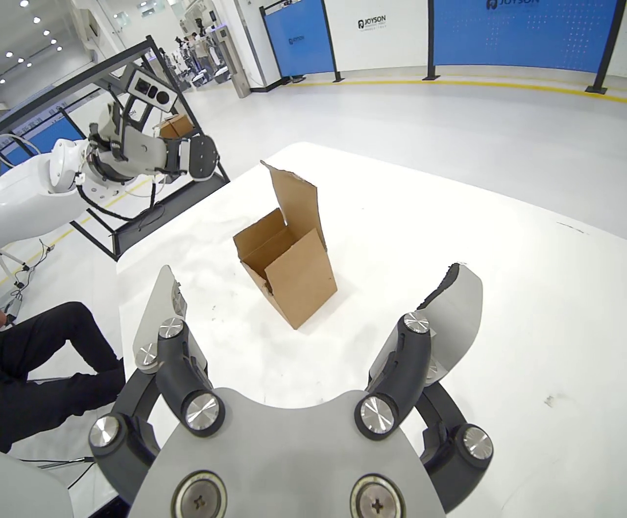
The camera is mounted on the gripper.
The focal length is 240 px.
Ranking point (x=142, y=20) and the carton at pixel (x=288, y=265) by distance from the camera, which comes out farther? point (x=142, y=20)
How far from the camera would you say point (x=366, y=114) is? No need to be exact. 2.1 metres
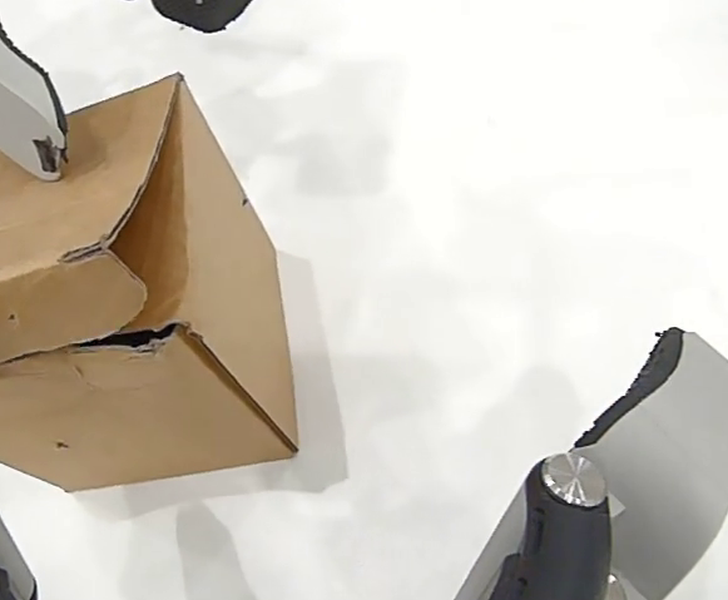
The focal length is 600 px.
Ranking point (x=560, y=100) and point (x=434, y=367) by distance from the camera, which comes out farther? point (x=560, y=100)
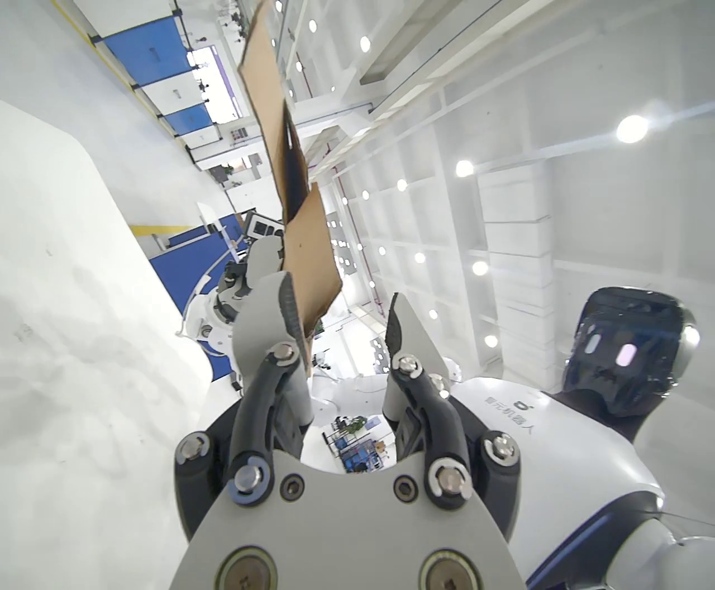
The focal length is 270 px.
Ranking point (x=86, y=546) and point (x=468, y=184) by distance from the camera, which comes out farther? point (x=468, y=184)
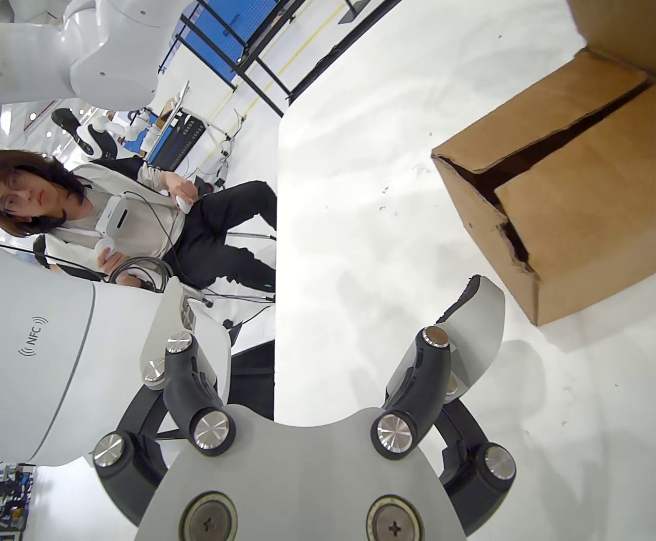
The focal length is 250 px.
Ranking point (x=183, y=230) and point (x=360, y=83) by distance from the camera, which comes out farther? point (x=183, y=230)
